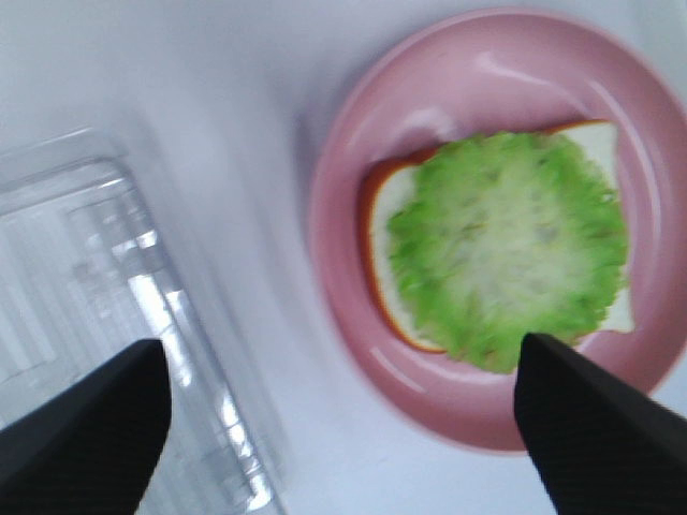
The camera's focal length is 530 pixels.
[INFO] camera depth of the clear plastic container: 234mm
